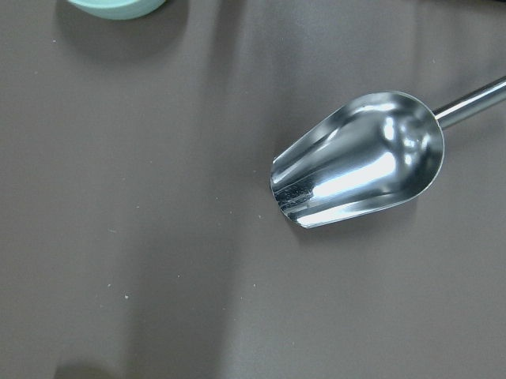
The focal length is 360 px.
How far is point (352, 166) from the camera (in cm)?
32.7
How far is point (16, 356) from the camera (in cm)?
33.6
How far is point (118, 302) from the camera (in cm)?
34.0
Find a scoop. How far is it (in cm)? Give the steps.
Location: (360, 162)
Endpoints: (377, 93), (406, 200)
Size in pixels = √((406 - 377)² + (200 - 93)²) = 111 px
Physical size ≈ 9.7 cm
Distance = focal length · physical size / size in pixels = 360 · 9.7 / 111 = 31.5 cm
